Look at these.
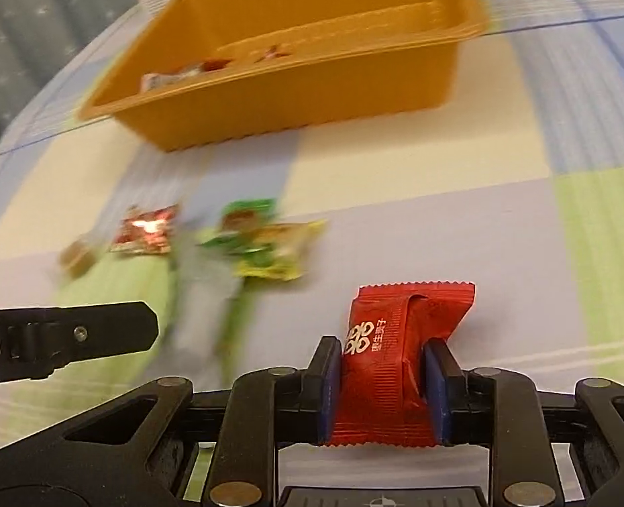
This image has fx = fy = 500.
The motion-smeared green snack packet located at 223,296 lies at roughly 0.25 metres from the camera.
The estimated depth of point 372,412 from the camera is 0.13 metres.
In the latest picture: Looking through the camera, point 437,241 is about 0.23 metres away.
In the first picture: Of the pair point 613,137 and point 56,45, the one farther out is point 56,45.
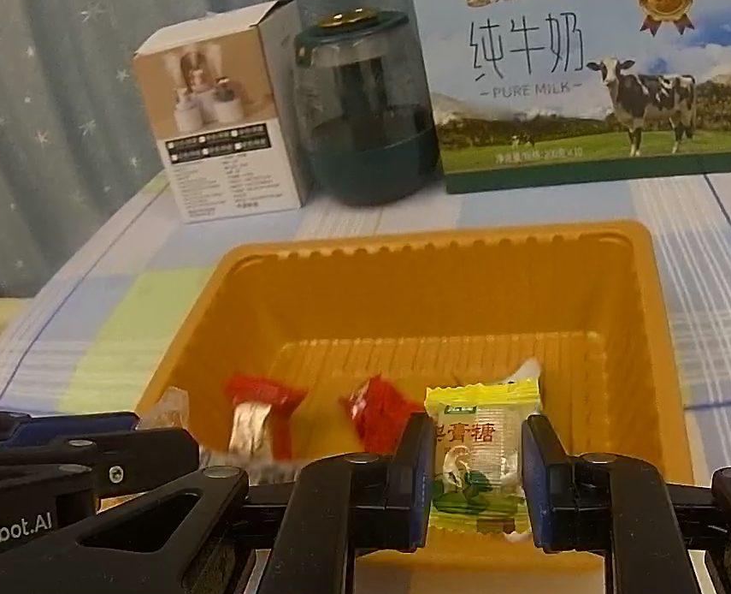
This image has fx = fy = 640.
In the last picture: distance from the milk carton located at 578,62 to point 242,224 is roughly 0.34 metres
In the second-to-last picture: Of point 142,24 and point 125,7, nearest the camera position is point 142,24.
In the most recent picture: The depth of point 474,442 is 0.14 metres.
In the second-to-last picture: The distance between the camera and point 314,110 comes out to 0.31 metres.
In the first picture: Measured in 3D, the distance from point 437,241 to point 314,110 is 0.13 metres.
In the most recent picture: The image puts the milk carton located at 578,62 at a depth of 0.47 metres.
